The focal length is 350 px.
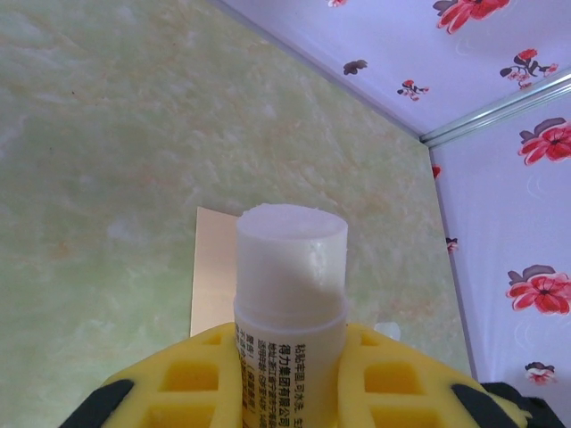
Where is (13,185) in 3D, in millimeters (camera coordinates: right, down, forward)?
(-190, -19, 243)

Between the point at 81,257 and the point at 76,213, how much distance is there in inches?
1.34

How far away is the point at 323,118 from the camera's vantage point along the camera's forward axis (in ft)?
1.74

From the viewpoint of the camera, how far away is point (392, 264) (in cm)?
54.8

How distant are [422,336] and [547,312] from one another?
24.7 cm

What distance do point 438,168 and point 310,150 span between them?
0.45 metres

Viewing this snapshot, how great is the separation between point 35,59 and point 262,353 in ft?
1.05

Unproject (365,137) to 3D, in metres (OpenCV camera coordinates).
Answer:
(0.137, -0.130, 0.602)

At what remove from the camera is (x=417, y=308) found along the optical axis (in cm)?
56.4

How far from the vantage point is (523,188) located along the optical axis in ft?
2.19

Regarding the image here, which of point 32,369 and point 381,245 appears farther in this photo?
point 381,245

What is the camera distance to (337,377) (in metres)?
0.08

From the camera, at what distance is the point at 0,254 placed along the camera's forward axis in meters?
0.23

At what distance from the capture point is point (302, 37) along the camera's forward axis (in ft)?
1.76

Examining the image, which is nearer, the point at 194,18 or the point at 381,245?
the point at 194,18

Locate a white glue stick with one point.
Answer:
[290, 285]

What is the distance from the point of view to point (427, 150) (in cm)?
78.1
